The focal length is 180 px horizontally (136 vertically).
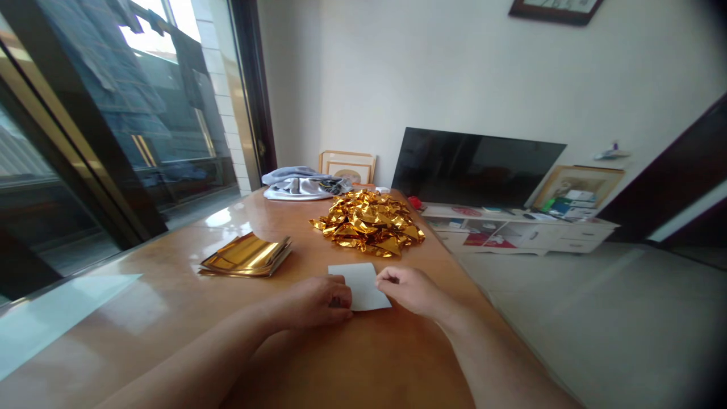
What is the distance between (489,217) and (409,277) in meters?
1.634

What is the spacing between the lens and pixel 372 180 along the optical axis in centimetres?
164.7

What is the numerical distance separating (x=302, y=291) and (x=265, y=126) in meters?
1.406

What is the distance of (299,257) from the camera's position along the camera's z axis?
0.468 metres

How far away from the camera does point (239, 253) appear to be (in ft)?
1.355

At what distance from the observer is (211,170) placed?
1.581 m

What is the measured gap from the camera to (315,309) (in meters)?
0.251

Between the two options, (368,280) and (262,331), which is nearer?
(262,331)

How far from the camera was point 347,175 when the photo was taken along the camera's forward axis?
5.286 ft

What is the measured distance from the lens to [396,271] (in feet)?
1.031

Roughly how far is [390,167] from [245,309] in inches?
57.36

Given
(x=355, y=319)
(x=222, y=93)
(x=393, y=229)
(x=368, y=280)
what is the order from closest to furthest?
(x=355, y=319) → (x=368, y=280) → (x=393, y=229) → (x=222, y=93)

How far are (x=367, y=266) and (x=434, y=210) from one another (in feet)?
4.246

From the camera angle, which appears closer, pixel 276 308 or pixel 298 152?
pixel 276 308

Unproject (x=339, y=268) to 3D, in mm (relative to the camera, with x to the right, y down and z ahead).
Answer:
(-58, 175, 406)

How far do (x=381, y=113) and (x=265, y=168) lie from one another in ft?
3.601

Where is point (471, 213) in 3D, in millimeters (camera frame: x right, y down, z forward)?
(924, 38, 1579)

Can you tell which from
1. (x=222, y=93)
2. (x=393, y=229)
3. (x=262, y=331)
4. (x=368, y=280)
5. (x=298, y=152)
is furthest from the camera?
(x=298, y=152)

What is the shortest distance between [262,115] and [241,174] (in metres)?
0.617

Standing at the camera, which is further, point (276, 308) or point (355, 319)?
point (355, 319)

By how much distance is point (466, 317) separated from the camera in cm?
23.5

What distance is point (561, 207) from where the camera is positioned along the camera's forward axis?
5.822ft

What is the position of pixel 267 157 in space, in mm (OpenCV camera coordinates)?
(-722, -512, 1340)
